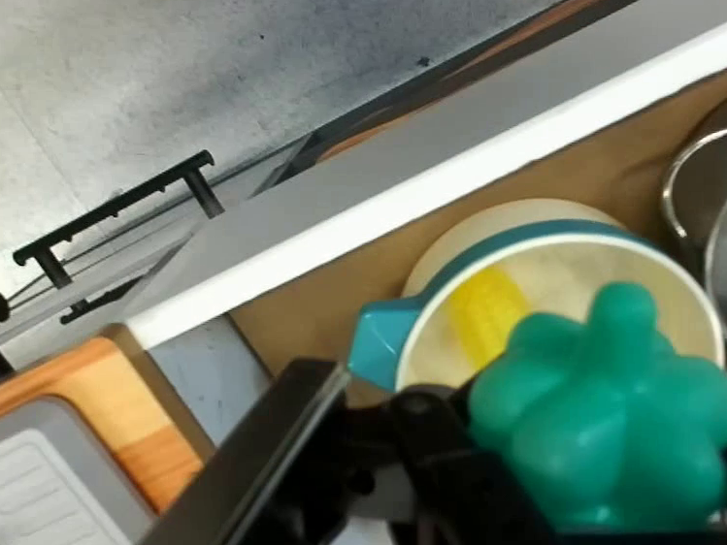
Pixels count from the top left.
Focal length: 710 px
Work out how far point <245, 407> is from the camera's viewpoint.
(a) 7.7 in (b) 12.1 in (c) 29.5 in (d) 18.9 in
b
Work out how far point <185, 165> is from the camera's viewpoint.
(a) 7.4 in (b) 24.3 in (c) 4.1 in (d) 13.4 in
b
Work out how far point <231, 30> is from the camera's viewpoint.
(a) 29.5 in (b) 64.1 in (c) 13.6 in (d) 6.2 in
a
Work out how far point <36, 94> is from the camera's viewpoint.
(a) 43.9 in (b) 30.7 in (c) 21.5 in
b
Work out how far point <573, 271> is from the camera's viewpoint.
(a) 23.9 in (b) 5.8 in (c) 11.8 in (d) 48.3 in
c
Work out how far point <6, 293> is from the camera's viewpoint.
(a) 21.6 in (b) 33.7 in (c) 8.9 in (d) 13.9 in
b
